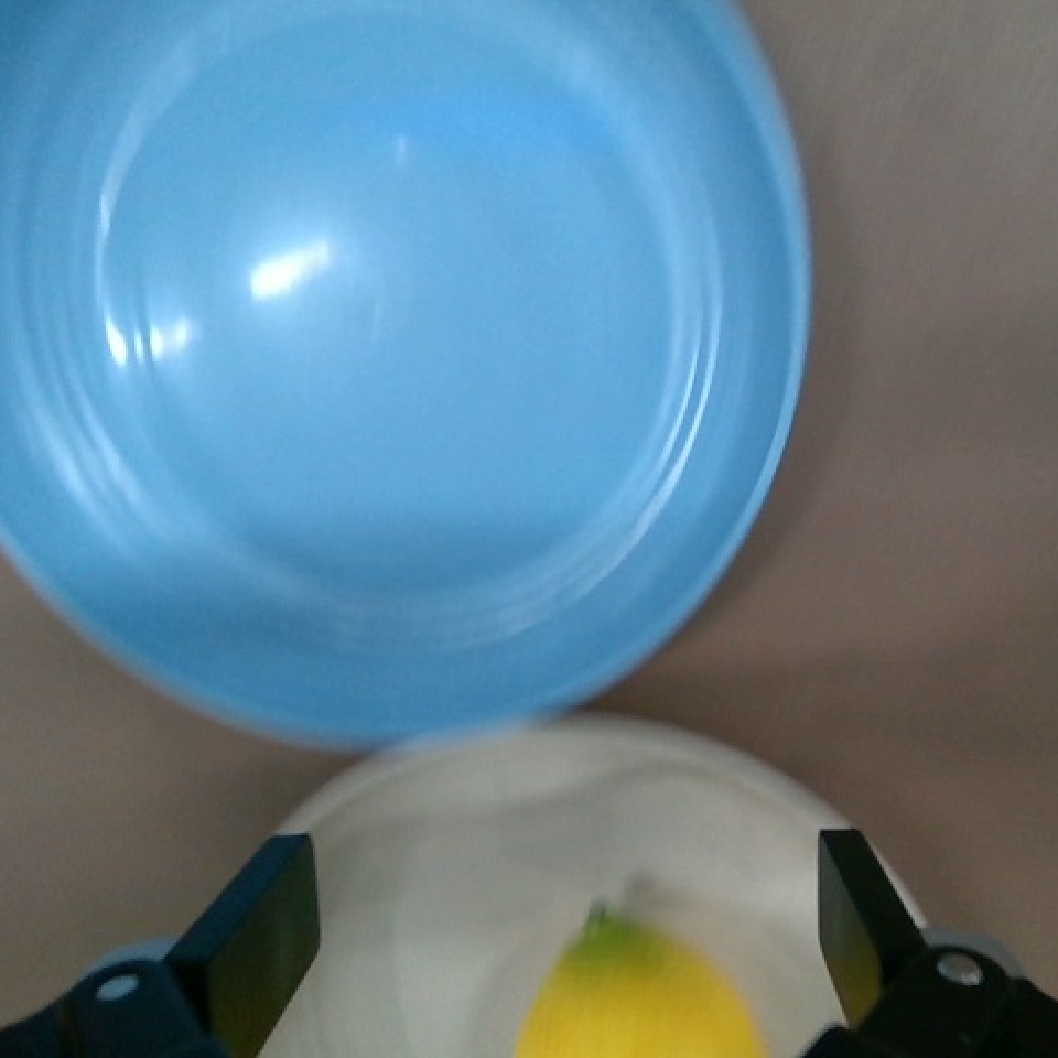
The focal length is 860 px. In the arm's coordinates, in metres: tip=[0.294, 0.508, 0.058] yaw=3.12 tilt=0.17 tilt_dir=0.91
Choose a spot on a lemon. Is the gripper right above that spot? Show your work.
Lemon: pixel (633, 1001)
Spot straight below the gripper: (606, 704)
Gap right in the image ≈ 0.008 m
Gap up in the image ≈ -0.067 m
Image right, in the arm's axes = (cos(yaw), sin(yaw)) = (cos(3.12), sin(3.12)) = (-1.000, 0.022)
Image up, in the arm's axes = (-sin(yaw), cos(yaw)) = (-0.022, -1.000)
Move = gap right × image right + gap up × image up = 0.008 × (-1.000, 0.022) + (-0.067) × (-0.022, -1.000) = (-0.007, 0.067) m
Goal = tip + move = (0.294, 0.508) + (-0.007, 0.067) = (0.287, 0.575) m
Length of the move = √((-0.007)² + 0.067²) = 0.067 m
Lined up (within 0.02 m)? 0.067 ≥ 0.02, so no
